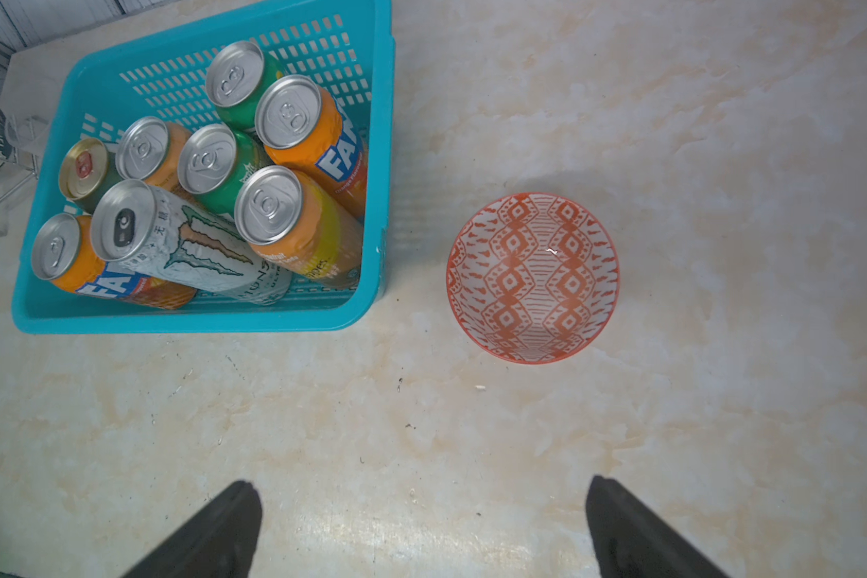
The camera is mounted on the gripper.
Determine whether the orange patterned bowl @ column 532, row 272 is within 20 inches of the end-effector fingertips.

Yes

Work out where to send the fingers, relative to themselves, to reach the turquoise basket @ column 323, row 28. [inches] Leave out the unit. Use signs: + is right and down and forward.

-3.6, -5.6, +11.7

